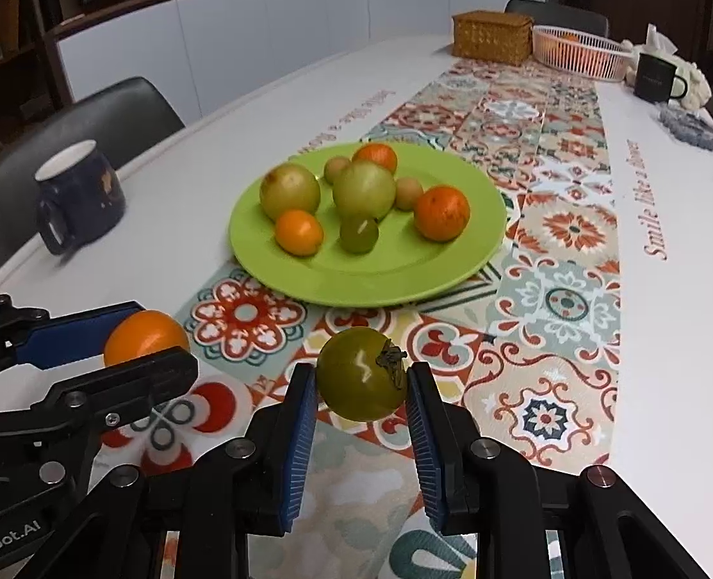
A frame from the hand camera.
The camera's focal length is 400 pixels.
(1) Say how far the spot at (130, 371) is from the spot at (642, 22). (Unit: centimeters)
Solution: roughly 251.0 centimeters
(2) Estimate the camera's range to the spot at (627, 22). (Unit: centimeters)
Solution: roughly 139.3 centimeters
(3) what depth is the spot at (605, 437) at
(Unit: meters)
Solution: roughly 0.176 meters
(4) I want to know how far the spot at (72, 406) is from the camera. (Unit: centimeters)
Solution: roughly 8.6 centimeters
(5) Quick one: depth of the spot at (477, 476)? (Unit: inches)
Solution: roughly 3.0 inches
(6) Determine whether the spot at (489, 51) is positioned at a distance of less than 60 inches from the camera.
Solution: yes
